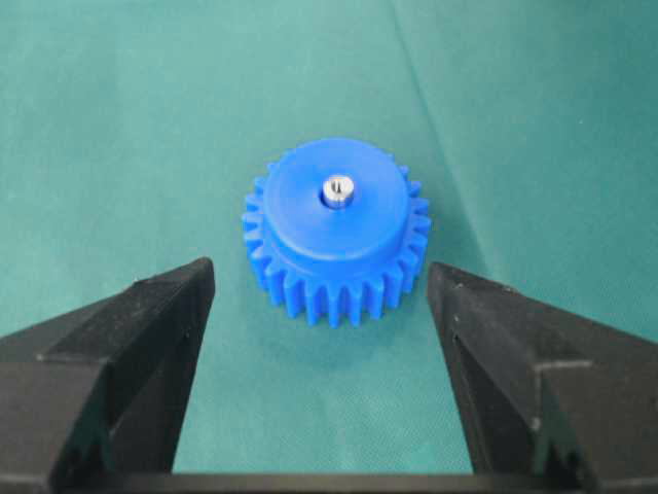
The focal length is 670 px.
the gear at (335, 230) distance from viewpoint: 10.2 inches
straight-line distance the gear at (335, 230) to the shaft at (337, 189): 0.7 inches
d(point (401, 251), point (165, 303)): 6.3 inches
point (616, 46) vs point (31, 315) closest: point (31, 315)
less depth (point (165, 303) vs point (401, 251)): point (165, 303)
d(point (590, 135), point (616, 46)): 2.6 inches
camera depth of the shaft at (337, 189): 10.5 inches
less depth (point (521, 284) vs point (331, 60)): point (521, 284)
